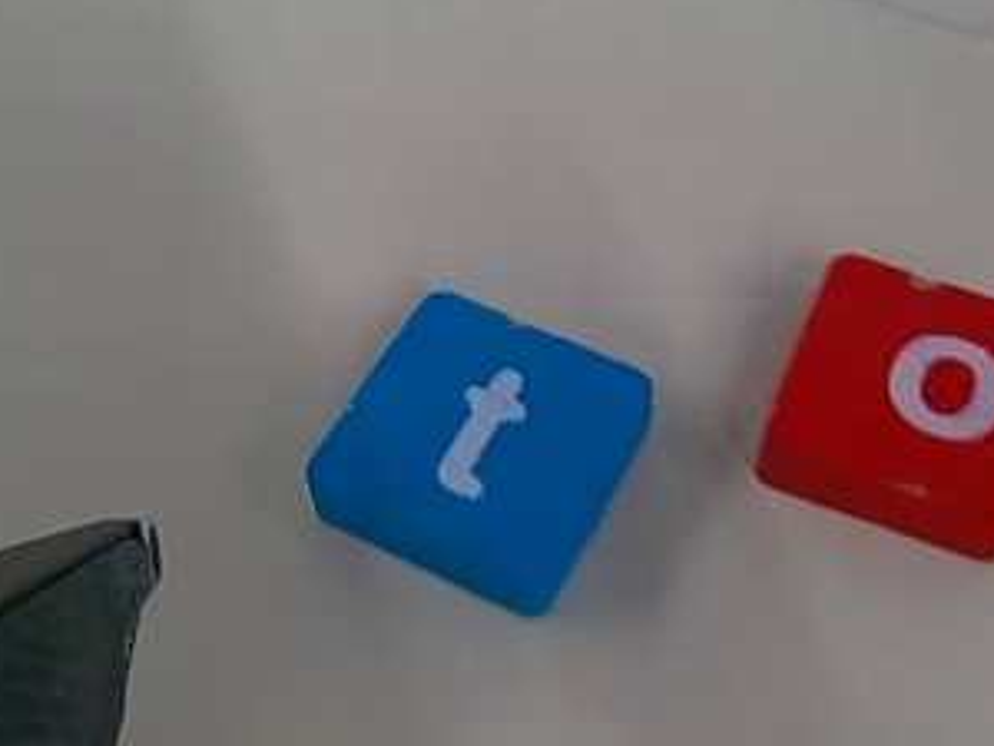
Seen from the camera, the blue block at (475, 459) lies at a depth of 0.144 meters.
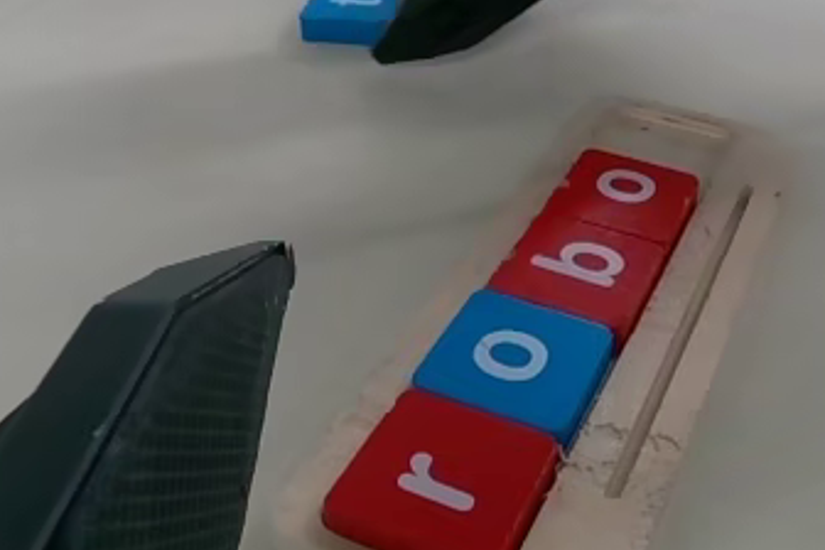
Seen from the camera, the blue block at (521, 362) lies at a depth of 0.179 meters.
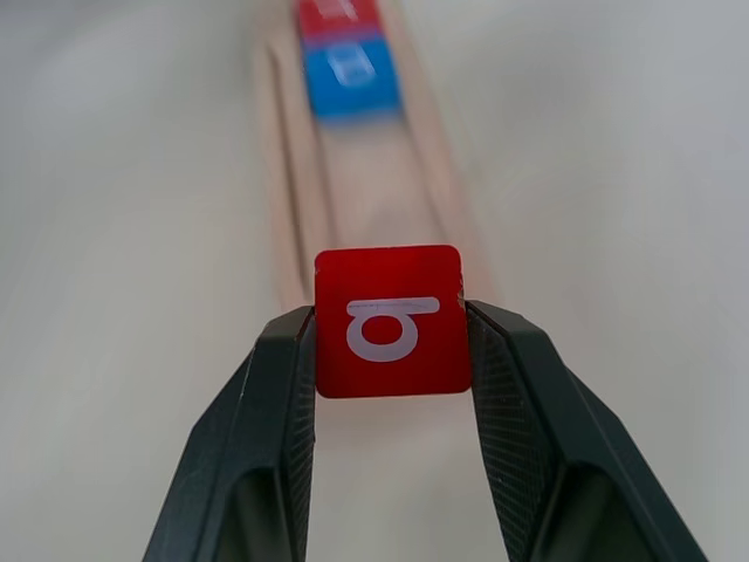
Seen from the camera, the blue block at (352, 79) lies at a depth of 0.180 meters.
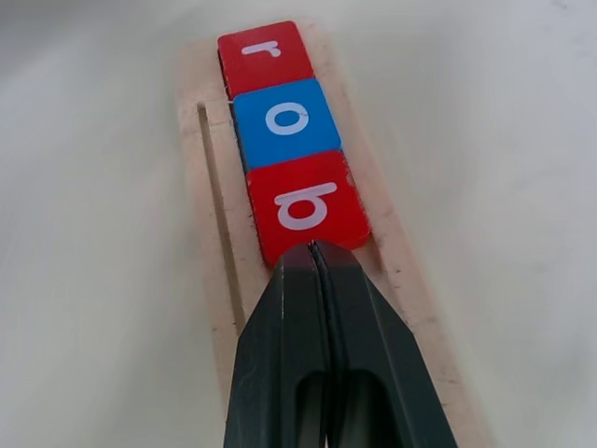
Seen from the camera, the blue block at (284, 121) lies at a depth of 0.122 meters.
